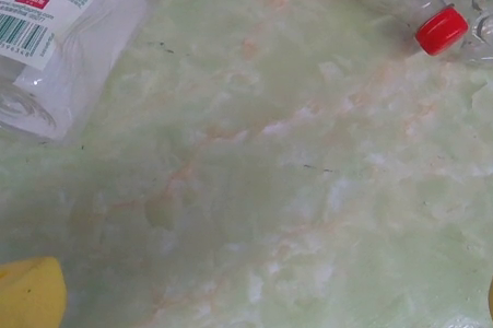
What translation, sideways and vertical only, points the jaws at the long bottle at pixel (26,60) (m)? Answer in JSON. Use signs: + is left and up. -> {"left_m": 0.098, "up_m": 0.011}
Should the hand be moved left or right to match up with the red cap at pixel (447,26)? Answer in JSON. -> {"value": "right"}
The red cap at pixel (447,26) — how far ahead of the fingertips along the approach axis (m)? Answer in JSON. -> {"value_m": 0.192}
